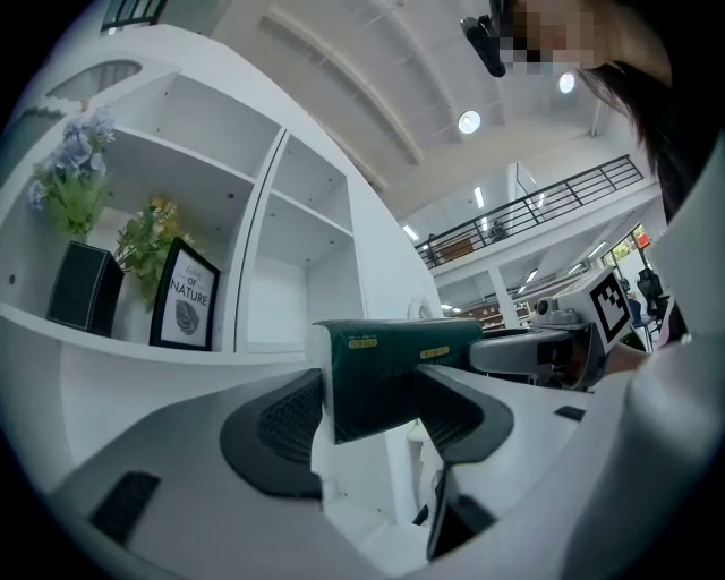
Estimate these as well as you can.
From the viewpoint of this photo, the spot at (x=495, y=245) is 3.3 m away.
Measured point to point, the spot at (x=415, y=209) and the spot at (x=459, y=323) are 5.9 m apart.
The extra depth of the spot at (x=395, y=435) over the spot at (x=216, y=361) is 0.5 m.
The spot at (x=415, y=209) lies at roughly 5.2 m from the camera.
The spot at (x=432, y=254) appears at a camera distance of 4.4 m.
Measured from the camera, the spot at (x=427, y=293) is 1.9 m away.
